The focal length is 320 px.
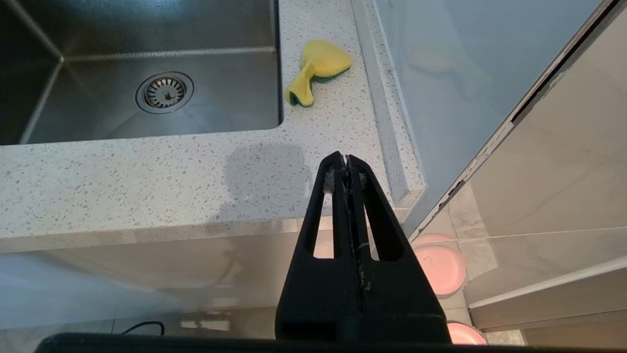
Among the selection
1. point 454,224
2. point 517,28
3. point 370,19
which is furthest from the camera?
point 370,19

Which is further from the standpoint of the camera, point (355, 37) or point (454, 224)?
point (355, 37)

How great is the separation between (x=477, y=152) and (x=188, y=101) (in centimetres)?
57.8

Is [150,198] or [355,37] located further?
[355,37]

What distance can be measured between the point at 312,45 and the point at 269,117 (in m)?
0.248

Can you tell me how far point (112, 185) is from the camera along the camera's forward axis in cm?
30.3

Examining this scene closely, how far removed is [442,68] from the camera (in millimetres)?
227

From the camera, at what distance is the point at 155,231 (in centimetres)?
29.3

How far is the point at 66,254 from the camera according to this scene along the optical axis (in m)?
0.321

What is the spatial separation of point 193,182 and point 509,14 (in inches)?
10.85

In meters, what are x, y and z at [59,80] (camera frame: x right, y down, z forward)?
(-0.529, -0.197, 0.643)

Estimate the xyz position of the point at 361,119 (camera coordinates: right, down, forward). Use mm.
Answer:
(50, -63, 349)

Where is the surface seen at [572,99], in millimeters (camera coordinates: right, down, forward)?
(119, -36, 146)

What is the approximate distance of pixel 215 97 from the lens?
2.081ft

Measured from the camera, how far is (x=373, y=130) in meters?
0.343

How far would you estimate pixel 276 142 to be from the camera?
330mm

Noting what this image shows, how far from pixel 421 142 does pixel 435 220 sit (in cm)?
7.2

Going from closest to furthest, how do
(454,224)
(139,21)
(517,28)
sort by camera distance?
(517,28)
(454,224)
(139,21)

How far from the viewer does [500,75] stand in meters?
0.165

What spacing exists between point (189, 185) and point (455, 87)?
0.244 metres

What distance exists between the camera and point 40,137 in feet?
1.893

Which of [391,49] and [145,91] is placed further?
[145,91]

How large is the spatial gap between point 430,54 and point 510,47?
3.73 inches
